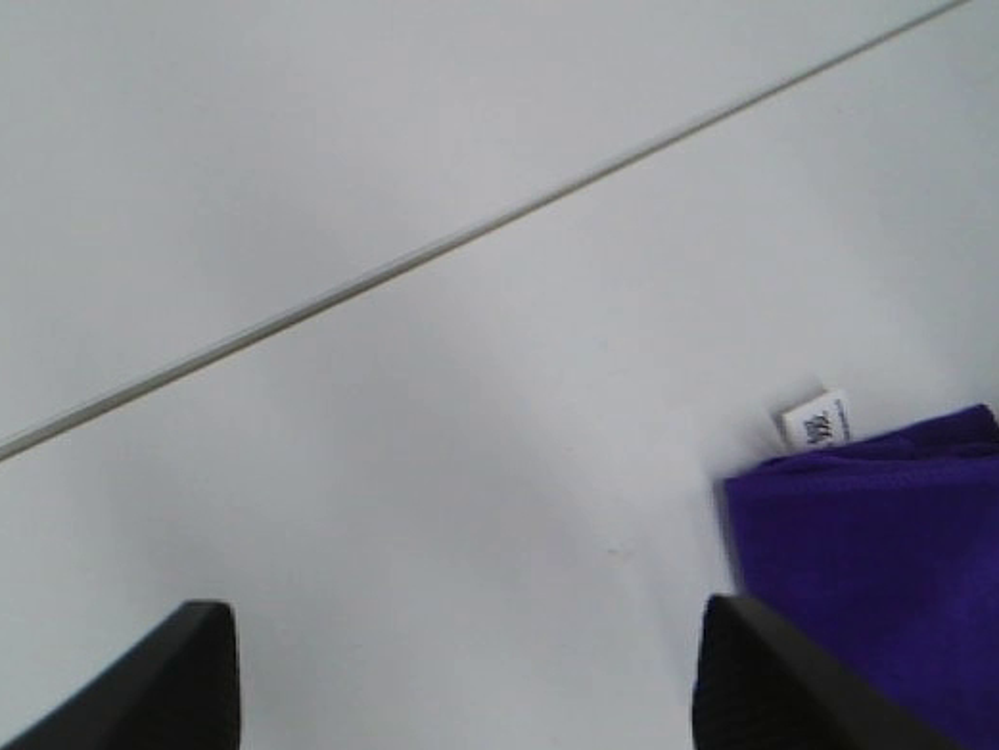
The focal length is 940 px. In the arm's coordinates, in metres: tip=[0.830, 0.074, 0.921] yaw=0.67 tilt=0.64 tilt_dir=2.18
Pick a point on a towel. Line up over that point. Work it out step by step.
Towel: pixel (930, 557)
Where the gripper would land: (420, 678)
Offset right in the image ≈ 0.178 m
Offset up in the image ≈ 0.044 m
Image right, in the arm's axes = (cos(yaw), sin(yaw)) = (cos(0.67), sin(0.67)) = (0.784, 0.621)
Image up, in the arm's axes = (-sin(yaw), cos(yaw)) = (-0.621, 0.784)
Move = offset right * image right + offset up * image up = 0.178 * (0.784, 0.621) + 0.044 * (-0.621, 0.784) = (0.112, 0.145) m
Goal = tip + move = (0.830, 0.074) + (0.112, 0.145) = (0.942, 0.219) m
Distance to move = sqrt(0.112^2 + 0.145^2) = 0.183 m
Lined up before moving (within 0.02 m)? 0.183 >= 0.02, so no
